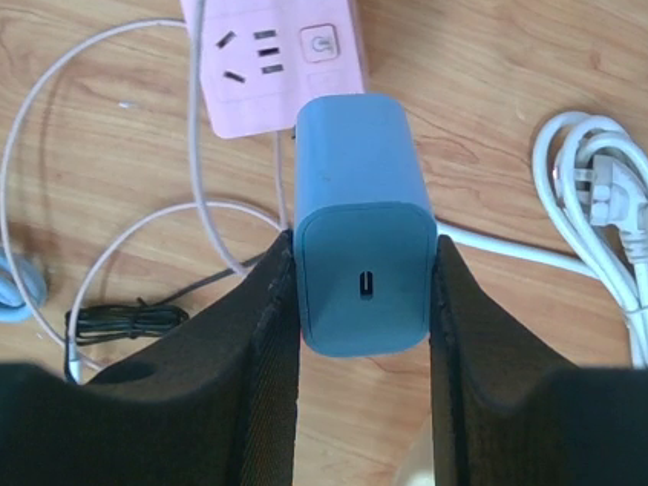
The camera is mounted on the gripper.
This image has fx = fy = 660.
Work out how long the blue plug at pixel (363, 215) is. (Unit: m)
0.059 meters
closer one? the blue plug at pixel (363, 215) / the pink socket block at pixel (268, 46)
the blue plug
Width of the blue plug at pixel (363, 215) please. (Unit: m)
0.026 meters
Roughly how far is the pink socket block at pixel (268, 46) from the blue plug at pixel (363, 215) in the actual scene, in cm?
13.4 centimeters
